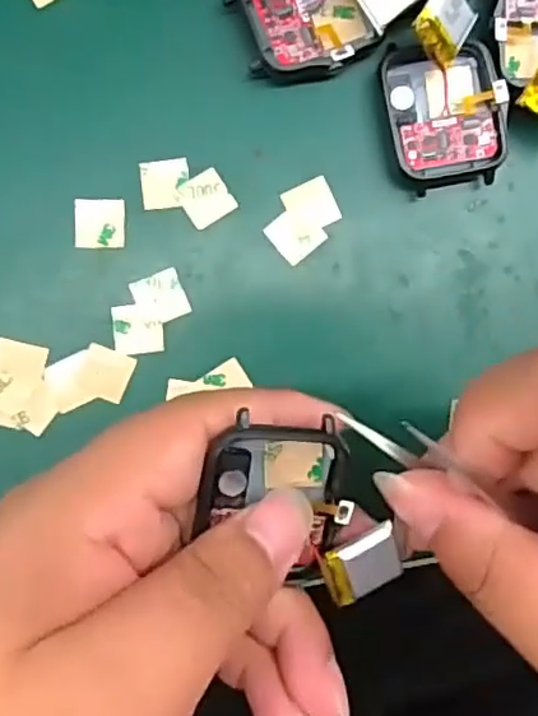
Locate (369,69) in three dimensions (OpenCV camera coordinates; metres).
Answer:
(0.032, -0.093, 0.227)

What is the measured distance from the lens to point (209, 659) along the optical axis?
0.529 feet

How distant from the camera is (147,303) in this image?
23.2 cm

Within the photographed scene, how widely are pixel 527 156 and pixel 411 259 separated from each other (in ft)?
0.174

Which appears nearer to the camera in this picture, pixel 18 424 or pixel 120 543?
pixel 120 543

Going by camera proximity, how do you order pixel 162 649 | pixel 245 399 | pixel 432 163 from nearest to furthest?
pixel 162 649 < pixel 245 399 < pixel 432 163

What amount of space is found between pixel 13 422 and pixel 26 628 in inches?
3.68

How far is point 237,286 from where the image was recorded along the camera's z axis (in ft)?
0.765

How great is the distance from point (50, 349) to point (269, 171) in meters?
0.089

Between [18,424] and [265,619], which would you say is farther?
[18,424]

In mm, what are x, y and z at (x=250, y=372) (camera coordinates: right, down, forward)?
(-6, 4, 235)

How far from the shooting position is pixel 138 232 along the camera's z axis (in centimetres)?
23.1

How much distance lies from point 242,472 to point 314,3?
147 millimetres

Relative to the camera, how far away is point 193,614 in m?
0.160

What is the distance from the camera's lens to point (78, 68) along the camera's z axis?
230 mm

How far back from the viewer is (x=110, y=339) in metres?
0.232

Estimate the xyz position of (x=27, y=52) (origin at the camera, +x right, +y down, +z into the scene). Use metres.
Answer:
(-0.077, -0.097, 0.229)

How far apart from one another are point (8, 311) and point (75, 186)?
0.146 feet

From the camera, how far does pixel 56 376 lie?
0.231 meters

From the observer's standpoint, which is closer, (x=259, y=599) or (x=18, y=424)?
(x=259, y=599)

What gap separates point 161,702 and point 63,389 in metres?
0.107

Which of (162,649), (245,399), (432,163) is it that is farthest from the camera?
(432,163)

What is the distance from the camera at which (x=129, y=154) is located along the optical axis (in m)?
0.231
